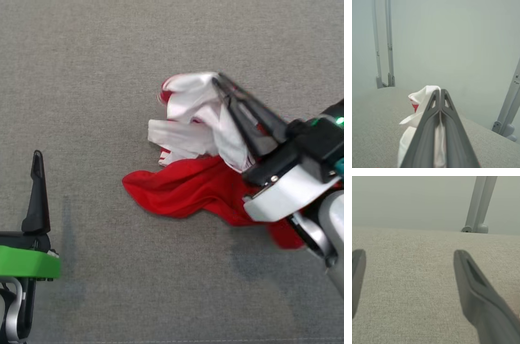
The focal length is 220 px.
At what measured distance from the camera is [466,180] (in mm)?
666

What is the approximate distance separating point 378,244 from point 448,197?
0.401 metres

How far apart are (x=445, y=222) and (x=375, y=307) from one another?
0.536m

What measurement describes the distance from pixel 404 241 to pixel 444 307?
0.491 feet

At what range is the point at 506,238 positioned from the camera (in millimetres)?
450

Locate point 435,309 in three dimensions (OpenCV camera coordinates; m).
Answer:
(-0.001, 0.054, 0.253)

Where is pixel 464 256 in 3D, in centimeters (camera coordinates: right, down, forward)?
(1.2, -0.2, 10.1)

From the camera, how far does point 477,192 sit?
27.51 inches

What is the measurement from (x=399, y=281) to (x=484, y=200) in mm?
532

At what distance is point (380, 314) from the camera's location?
0.234 metres

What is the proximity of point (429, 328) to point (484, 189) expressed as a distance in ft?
1.891

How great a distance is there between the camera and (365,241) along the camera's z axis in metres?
0.351

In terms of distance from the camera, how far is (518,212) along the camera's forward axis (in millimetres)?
771

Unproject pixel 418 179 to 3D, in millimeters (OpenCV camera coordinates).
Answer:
(-51, -237, 640)

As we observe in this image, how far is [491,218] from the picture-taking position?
77.1 centimetres

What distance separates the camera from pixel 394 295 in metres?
0.259

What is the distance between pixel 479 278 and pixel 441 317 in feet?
0.538

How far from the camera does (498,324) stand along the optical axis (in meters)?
0.074
